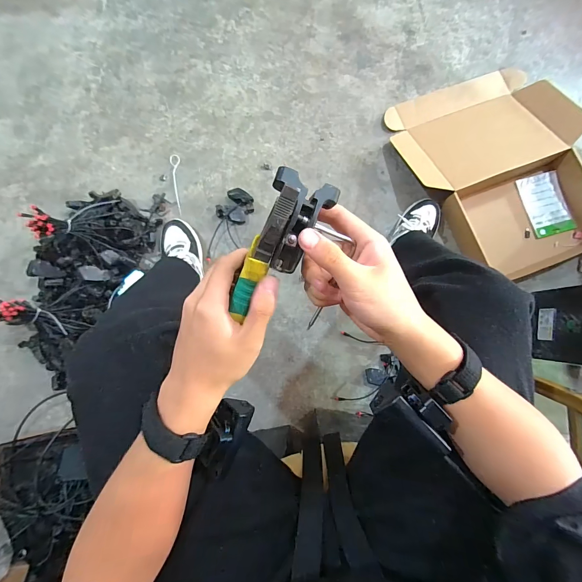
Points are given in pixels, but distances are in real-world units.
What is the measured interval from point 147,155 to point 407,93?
79.8cm

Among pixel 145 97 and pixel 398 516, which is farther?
pixel 145 97

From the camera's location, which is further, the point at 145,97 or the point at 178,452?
the point at 145,97

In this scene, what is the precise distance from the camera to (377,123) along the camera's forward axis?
884 millimetres

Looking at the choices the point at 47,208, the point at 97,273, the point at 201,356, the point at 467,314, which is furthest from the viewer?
the point at 47,208

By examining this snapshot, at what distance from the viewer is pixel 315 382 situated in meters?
0.805

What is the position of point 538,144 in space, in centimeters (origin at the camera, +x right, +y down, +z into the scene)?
(71.7, -42.2, 83.1)

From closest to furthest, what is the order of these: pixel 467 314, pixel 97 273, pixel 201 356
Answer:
pixel 201 356, pixel 467 314, pixel 97 273

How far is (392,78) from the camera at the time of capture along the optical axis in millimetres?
903

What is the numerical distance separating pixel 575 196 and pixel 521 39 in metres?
0.544

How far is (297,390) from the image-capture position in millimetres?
798

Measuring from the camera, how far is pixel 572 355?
689 millimetres

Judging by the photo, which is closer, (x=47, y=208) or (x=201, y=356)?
(x=201, y=356)

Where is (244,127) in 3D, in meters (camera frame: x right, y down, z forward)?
(-0.132, -0.481, 0.899)

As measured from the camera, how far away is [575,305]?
0.681 meters

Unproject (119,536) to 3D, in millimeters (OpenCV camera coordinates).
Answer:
(-142, 206, 267)

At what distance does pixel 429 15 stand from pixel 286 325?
1.078 metres

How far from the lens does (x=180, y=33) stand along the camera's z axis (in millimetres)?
953

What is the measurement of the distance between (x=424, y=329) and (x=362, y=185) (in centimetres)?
72.3

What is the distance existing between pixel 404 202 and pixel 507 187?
30.4 cm

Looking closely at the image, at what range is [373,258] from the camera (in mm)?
234

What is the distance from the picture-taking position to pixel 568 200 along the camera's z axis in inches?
33.70

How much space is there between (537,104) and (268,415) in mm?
1189
